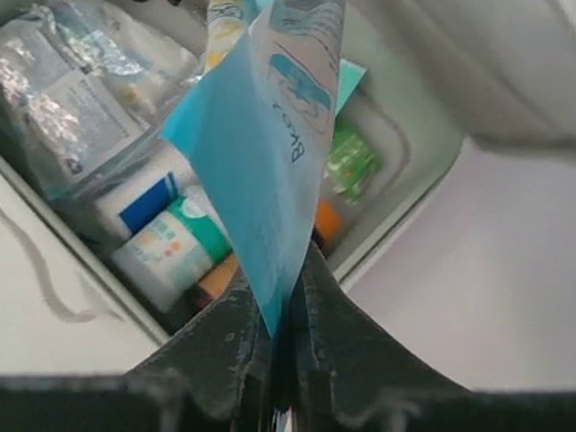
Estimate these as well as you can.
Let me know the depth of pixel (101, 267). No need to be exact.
334 millimeters
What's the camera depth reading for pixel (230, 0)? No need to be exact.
167 millimeters
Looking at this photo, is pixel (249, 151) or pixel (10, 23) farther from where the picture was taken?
pixel (10, 23)
